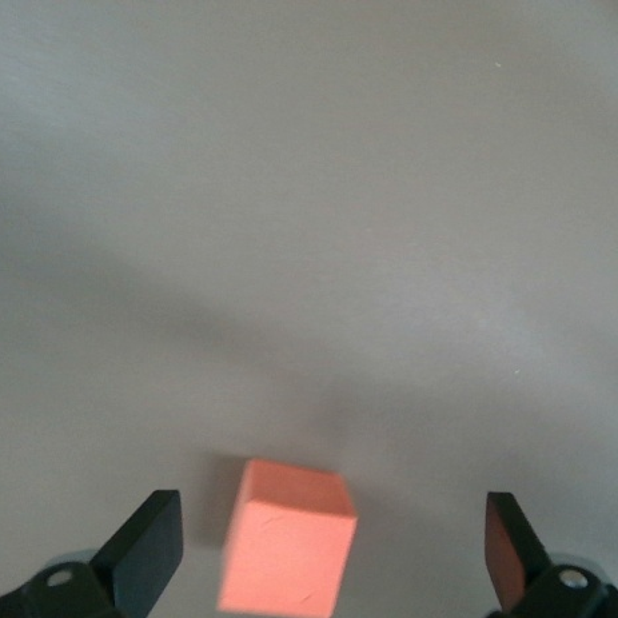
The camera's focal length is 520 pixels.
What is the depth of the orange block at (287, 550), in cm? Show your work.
Physical span ≈ 8.0 cm
Opposite edges: (275, 616), (303, 469)
Apparent span = √((303 - 275)² + (616 - 469)²) = 150 px
Distance = focal length × physical span / apparent span = 520 × 8.0 / 150 = 27.7 cm
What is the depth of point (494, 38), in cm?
31.6
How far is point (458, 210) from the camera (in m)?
0.326
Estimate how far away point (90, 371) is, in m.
0.293
